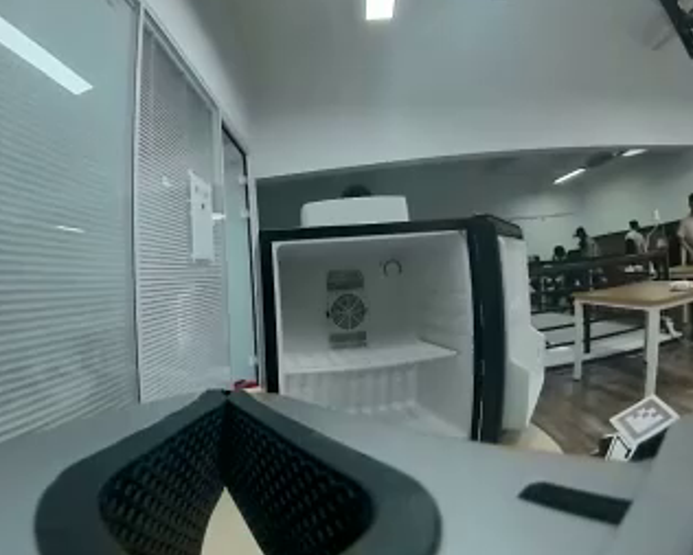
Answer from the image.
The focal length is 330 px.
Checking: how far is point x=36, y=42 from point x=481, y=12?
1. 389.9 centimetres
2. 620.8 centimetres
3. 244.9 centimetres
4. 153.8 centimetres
1
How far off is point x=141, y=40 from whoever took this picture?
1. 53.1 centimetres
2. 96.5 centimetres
2
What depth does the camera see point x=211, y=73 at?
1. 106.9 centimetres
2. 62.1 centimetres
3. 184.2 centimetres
3
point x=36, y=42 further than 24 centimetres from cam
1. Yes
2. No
1
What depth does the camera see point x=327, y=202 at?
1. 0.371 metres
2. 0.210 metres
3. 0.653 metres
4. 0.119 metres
3
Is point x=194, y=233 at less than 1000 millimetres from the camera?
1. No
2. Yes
1
